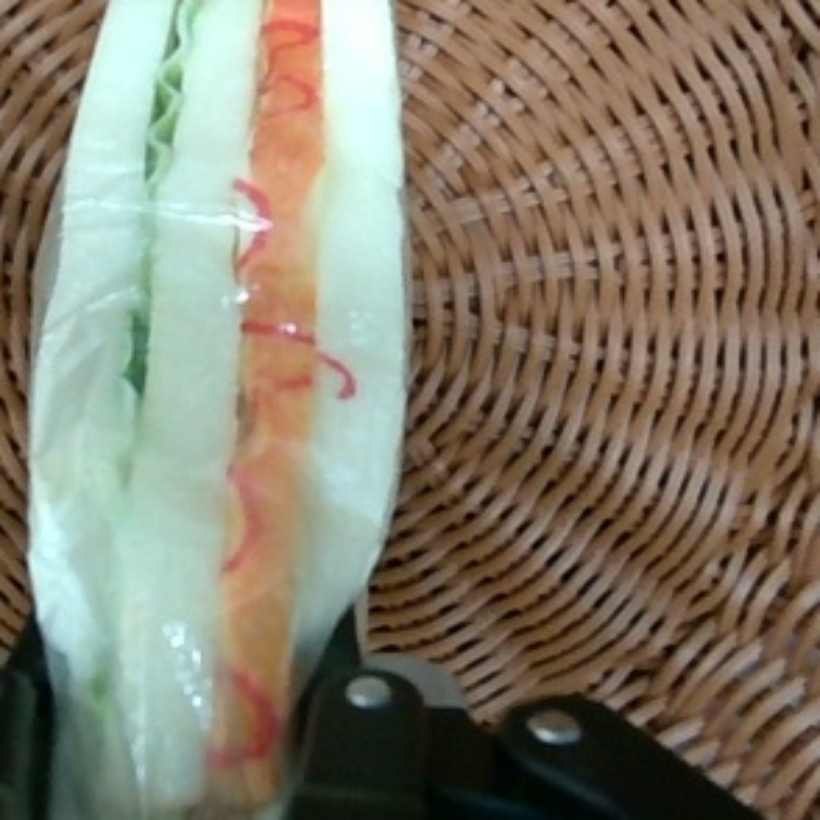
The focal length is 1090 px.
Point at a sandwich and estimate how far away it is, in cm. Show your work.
Location: (221, 416)
Edges: (29, 419), (403, 419)
Span in pixels = 403 - 29 = 374 px
Actual span: about 4.7 cm
Distance = focal length * actual span / span in pixels = 1090 * 4.7 / 374 = 13.7 cm
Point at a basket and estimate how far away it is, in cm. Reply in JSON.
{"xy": [782, 277], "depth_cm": 20.9}
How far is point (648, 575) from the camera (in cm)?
22.3
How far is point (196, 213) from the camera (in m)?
0.143
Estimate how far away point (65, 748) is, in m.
0.122
